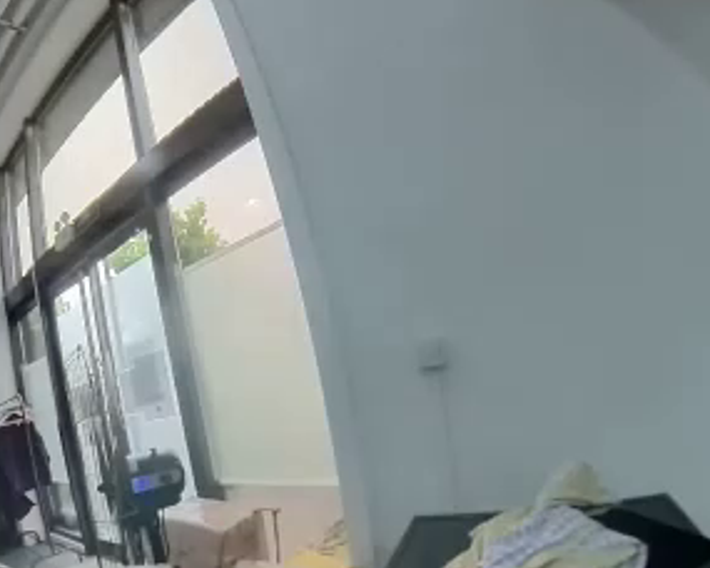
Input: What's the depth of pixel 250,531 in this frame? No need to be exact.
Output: 1.3 m
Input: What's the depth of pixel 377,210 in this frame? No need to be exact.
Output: 1.3 m
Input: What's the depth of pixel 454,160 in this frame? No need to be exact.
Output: 1.3 m
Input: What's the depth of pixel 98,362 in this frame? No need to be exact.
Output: 2.2 m
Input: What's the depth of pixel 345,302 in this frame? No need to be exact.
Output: 1.3 m
